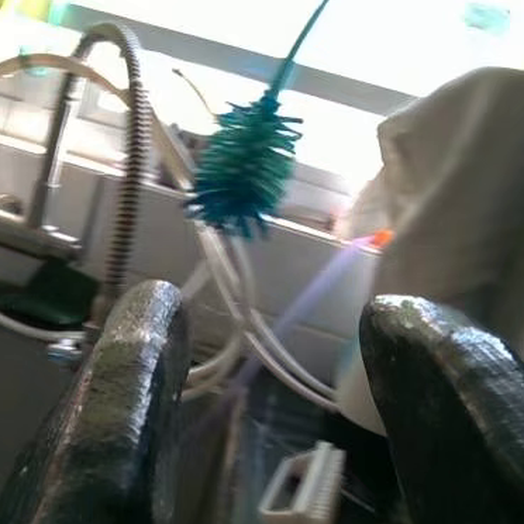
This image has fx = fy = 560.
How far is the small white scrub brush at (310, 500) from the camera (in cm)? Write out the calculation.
True size ≈ 3.8 cm
Opposite edges: (267, 489), (337, 507)
Size in pixels = √((337 - 267)² + (507 - 489)²) = 72 px
Distance = focal length × true size / size in pixels = 560 × 3.8 / 72 = 29.6 cm
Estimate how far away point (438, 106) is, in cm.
33.7
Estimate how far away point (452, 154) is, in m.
0.327
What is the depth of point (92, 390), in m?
0.064
